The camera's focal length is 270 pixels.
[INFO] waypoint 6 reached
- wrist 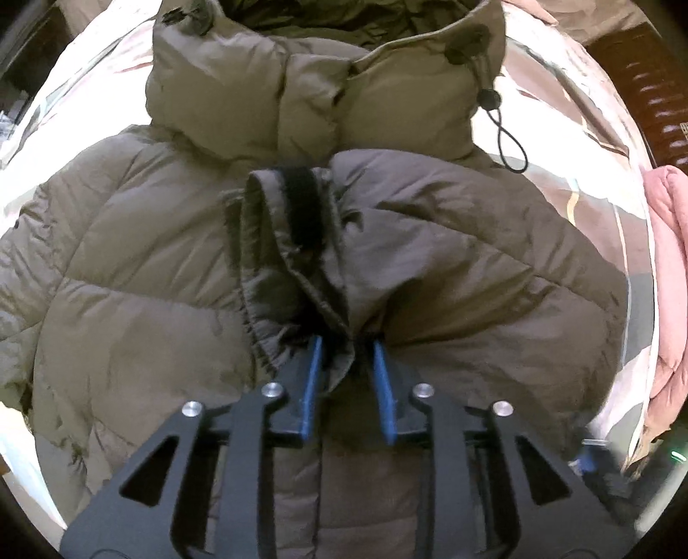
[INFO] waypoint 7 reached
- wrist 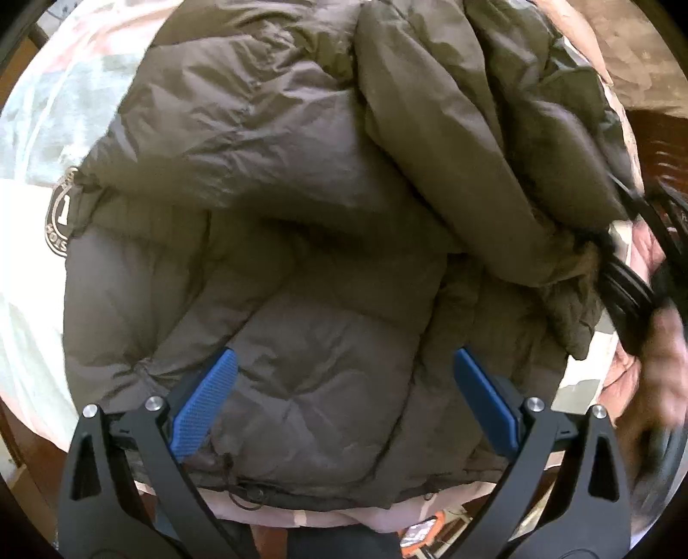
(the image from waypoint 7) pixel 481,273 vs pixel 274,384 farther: Pixel 481,273.
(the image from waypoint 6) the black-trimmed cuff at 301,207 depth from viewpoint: 4.3 inches.
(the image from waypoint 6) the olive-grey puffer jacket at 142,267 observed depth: 5.1 inches.
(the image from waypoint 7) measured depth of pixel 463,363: 3.8 inches.
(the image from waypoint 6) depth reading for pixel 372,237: 4.3 inches.
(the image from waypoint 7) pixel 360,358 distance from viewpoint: 5.8 inches.
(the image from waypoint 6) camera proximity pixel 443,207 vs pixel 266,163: Pixel 443,207.
